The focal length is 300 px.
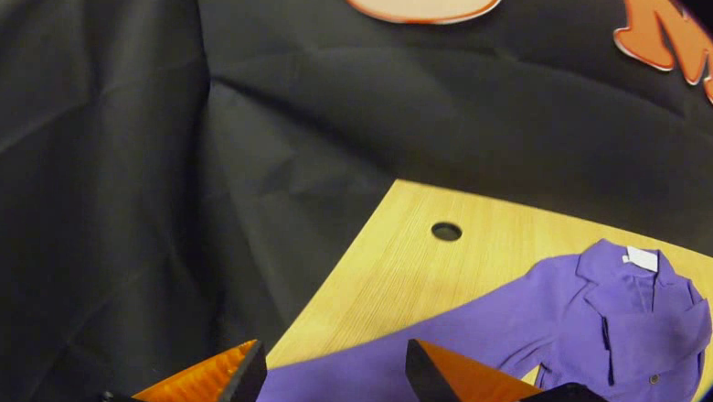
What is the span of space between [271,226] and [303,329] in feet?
1.49

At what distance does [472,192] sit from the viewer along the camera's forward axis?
60.3 cm

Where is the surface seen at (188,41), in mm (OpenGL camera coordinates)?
(-380, 439, -510)

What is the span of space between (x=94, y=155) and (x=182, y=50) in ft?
1.09

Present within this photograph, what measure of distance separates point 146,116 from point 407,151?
565 mm

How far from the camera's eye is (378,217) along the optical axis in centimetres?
54.4

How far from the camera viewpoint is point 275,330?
83.2 centimetres

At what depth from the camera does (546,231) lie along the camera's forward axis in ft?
1.62

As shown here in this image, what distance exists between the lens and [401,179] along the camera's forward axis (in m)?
0.66

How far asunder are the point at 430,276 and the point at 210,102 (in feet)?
2.12

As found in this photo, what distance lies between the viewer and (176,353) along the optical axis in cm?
56.9

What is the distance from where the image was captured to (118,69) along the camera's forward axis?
382 millimetres

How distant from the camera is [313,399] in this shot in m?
0.24

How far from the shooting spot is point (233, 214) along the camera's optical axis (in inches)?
28.03

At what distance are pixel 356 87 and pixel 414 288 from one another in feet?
1.39

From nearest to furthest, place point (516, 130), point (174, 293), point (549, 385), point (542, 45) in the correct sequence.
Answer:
point (549, 385)
point (542, 45)
point (516, 130)
point (174, 293)

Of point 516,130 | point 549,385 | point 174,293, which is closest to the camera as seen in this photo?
point 549,385

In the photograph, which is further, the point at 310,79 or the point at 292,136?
the point at 292,136

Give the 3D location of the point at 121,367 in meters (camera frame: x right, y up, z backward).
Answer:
(-0.569, -0.452, -0.423)

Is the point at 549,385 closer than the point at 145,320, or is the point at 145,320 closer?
the point at 549,385

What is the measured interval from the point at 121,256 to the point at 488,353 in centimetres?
70.1

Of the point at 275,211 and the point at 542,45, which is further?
the point at 275,211

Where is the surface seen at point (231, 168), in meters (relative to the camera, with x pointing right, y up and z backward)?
(-0.308, 0.098, -0.679)
